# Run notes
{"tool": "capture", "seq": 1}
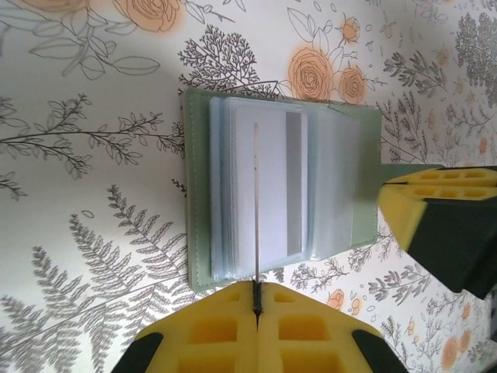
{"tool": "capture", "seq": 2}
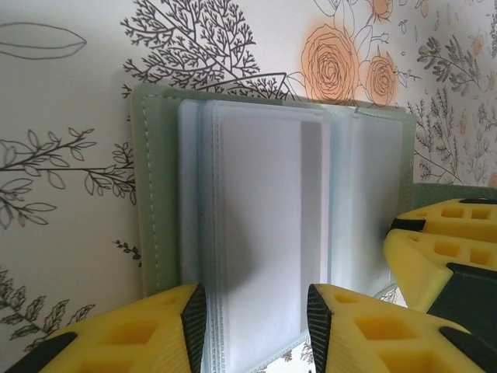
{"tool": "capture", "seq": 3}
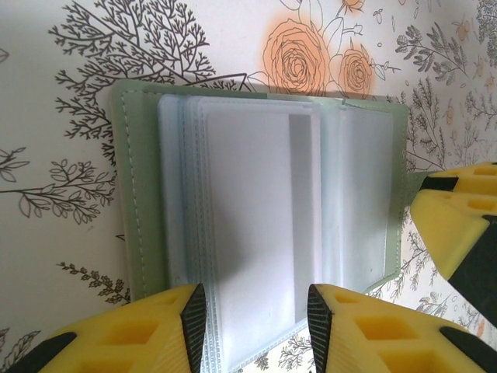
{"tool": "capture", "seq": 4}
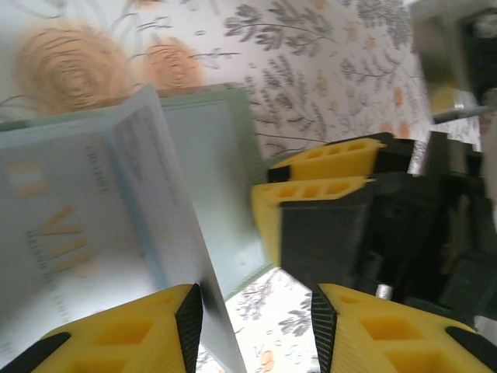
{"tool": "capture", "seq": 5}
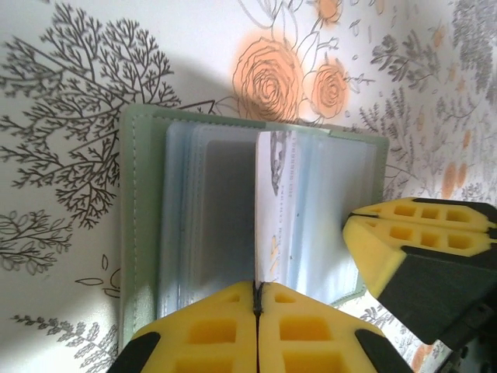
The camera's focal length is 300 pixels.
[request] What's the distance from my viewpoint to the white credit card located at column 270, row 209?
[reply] The camera is 3.8in from the white credit card located at column 270, row 209.
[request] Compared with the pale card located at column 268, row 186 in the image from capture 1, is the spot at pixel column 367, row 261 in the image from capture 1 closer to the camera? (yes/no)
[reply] no
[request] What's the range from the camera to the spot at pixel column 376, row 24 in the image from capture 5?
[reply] 6.7in or so.
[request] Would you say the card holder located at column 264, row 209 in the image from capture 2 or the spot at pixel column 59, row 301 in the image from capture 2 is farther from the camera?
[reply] I'd go with the card holder located at column 264, row 209 in the image from capture 2.
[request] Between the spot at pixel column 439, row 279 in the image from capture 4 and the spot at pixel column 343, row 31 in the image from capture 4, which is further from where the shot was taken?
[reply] The spot at pixel column 343, row 31 in the image from capture 4, I'd say.
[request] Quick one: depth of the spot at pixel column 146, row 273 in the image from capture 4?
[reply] Looks like 4.7in.
